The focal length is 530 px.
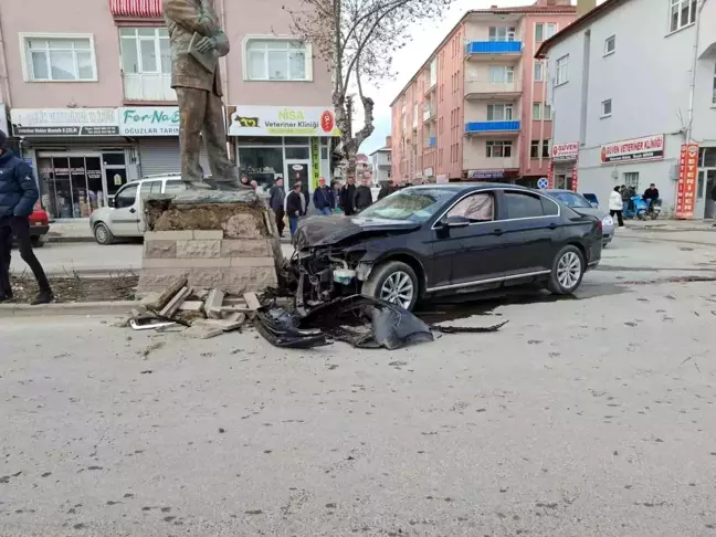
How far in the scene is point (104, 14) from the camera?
20.3 meters

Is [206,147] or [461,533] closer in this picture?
[461,533]

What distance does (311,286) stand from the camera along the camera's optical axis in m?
6.25

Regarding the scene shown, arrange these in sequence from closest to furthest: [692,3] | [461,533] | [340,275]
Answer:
1. [461,533]
2. [340,275]
3. [692,3]

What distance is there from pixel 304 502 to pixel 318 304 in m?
3.42

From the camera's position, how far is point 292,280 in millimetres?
7289

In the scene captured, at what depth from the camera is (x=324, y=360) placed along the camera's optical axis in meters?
4.86

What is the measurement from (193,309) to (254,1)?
18.4m

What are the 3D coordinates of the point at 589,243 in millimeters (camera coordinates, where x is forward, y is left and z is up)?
(7906, -3442, 370)

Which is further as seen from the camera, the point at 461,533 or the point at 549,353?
the point at 549,353

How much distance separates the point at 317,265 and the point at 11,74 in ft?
66.5

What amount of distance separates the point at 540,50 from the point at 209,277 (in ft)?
116

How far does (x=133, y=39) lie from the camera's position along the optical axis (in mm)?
20609

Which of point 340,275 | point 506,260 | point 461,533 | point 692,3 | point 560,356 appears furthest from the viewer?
point 692,3

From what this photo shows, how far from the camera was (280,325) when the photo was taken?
555 cm

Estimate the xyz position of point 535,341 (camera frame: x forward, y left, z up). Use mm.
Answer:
(5469, -1824, -756)

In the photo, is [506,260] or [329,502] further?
[506,260]

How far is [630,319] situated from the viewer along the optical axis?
636cm

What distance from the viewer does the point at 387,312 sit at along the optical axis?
5434mm

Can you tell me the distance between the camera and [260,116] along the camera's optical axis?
20812 millimetres

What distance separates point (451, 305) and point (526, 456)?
13.1 ft

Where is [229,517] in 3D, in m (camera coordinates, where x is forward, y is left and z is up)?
(2.60, 0.63, -1.22)

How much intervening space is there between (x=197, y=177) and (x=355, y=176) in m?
9.72
